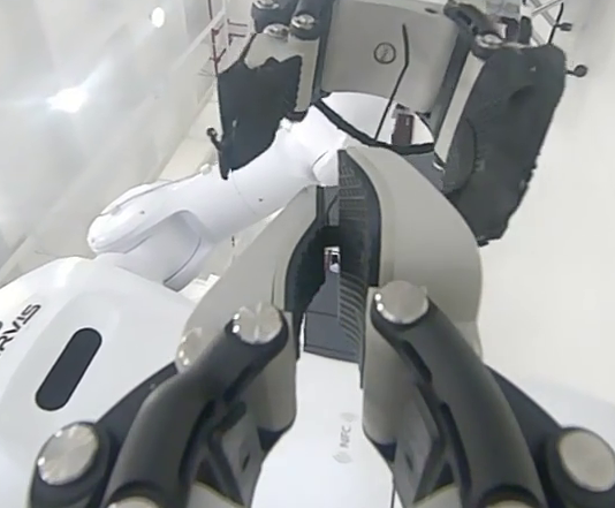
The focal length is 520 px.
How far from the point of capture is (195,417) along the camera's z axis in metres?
0.077

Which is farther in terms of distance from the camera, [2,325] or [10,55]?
[10,55]

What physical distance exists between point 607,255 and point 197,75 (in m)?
6.454

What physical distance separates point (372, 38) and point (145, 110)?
22.583 ft

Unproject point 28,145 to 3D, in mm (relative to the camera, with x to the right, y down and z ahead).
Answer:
(-2803, -1142, 5185)

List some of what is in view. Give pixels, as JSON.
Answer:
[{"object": "zip tie", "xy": [402, 67]}]

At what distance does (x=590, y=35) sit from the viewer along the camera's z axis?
2398 mm

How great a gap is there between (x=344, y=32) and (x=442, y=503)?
0.525 ft

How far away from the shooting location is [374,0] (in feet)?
0.565

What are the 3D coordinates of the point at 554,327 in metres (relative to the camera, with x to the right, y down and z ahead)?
(1.192, 0.329, 2.478)

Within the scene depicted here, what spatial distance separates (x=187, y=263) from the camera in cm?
63.7

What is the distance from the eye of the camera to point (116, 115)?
6.122 m

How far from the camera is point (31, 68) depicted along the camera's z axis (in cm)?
498.5

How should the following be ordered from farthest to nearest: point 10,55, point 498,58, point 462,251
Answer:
point 10,55
point 498,58
point 462,251

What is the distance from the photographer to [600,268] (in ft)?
6.857

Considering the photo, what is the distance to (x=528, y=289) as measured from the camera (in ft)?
9.422

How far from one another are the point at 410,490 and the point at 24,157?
5950 mm

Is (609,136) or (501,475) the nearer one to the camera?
(501,475)
